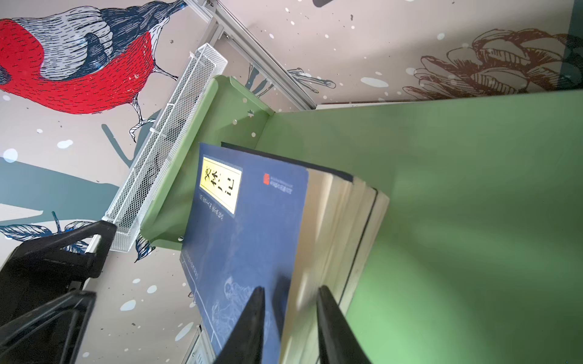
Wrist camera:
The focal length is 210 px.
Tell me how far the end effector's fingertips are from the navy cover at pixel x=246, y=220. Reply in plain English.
The fingertips are 2 inches from the navy cover at pixel x=246, y=220.

